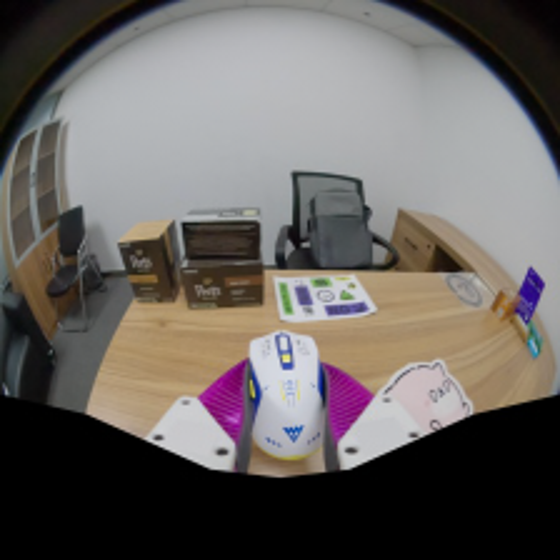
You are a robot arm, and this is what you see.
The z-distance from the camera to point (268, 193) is 59 inches.
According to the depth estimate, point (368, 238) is 42 inches from the camera.
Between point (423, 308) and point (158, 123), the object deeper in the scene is point (158, 123).
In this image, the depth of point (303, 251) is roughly 49 inches.
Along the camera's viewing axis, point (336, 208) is 42 inches out.
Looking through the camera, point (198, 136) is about 47 inches away.
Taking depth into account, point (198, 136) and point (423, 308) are 63 inches apart.
